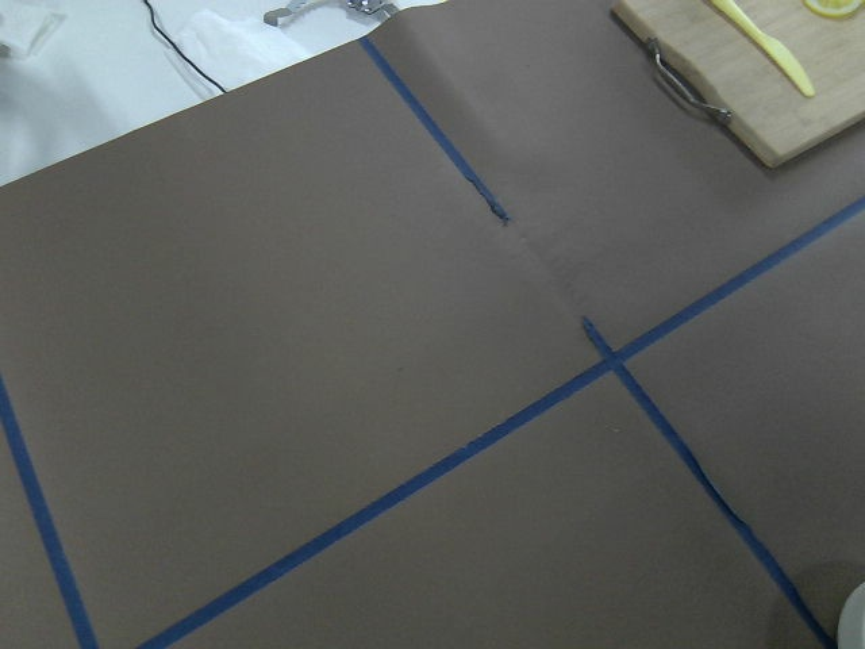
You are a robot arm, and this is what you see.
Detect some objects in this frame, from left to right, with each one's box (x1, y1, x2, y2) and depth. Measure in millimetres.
- wooden cutting board: [614, 0, 865, 166], 603 mm
- yellow plastic knife: [711, 0, 815, 97], 609 mm

